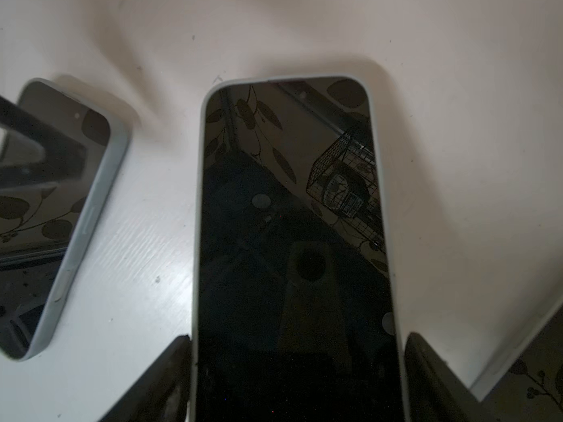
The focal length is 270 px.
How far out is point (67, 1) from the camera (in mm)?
174

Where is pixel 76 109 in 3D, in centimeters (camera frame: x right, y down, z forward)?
(-11.6, -5.5, 15.9)

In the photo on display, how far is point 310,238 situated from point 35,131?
0.121 m

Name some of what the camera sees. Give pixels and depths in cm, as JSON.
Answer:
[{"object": "dark-screened phone", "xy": [289, 234], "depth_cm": 10.2}, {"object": "pale blue-grey phone case", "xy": [199, 213], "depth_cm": 10.8}]

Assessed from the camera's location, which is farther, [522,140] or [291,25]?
[291,25]

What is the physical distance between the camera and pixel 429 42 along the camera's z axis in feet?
0.411

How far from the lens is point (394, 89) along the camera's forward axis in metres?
0.129

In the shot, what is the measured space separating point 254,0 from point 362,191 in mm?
119

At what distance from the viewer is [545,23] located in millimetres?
114

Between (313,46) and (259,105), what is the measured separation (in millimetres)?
52

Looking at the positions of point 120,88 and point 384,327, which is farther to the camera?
point 120,88

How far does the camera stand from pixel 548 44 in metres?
0.114

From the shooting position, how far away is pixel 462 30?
0.122 m

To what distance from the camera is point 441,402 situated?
2.66 inches

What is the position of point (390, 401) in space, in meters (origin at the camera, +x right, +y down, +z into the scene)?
(0.035, 0.058, 0.089)

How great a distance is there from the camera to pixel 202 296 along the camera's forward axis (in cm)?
10.1

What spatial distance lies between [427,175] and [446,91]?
3.9 cm

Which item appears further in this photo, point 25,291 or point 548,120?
point 25,291
